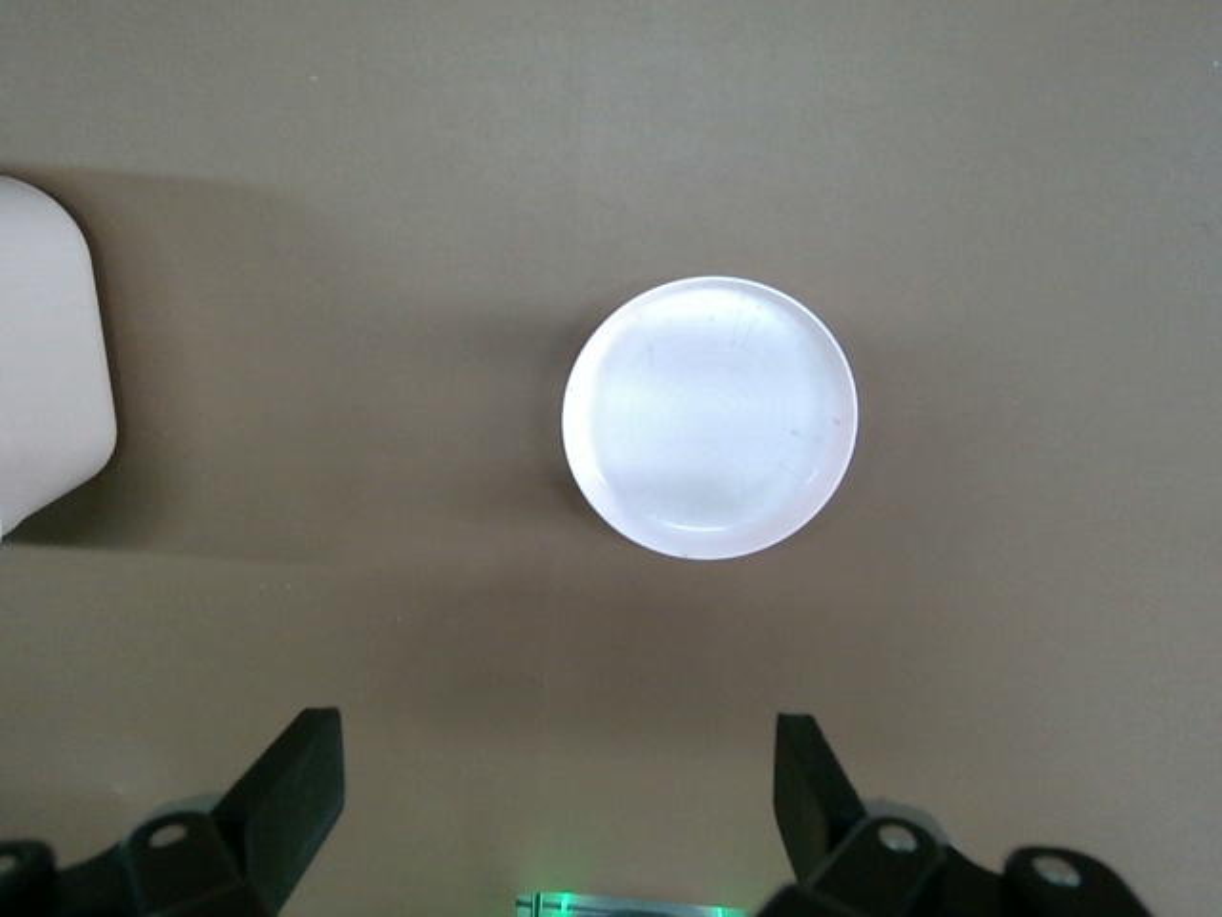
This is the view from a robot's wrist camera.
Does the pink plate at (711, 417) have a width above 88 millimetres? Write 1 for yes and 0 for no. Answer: 1
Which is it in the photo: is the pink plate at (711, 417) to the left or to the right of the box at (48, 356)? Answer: right
